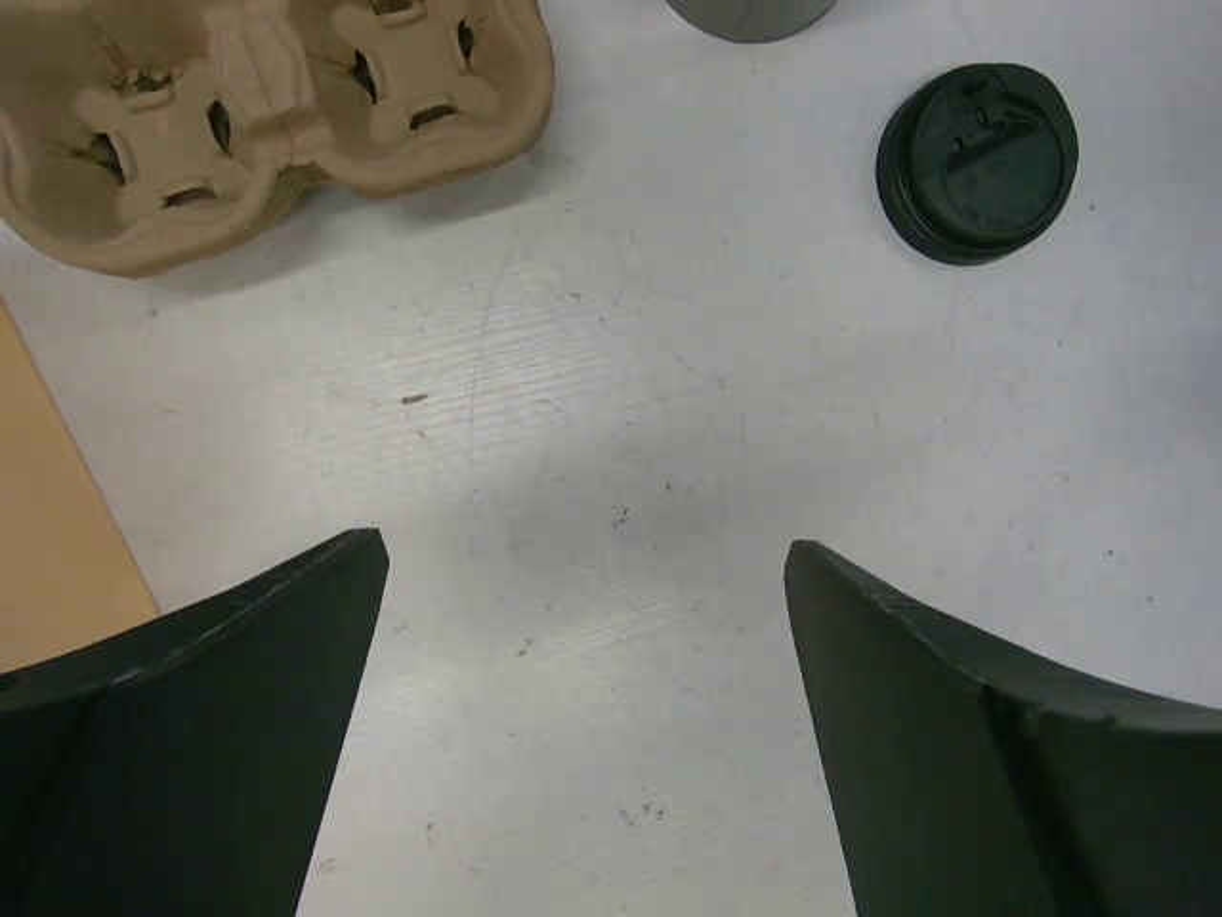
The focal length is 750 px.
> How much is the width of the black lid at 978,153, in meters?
0.090 meters
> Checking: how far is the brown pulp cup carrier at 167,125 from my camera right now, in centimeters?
30.7 centimeters
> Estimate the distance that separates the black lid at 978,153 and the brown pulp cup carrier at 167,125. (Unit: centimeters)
35.4 centimeters
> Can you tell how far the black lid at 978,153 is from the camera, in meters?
0.341 meters
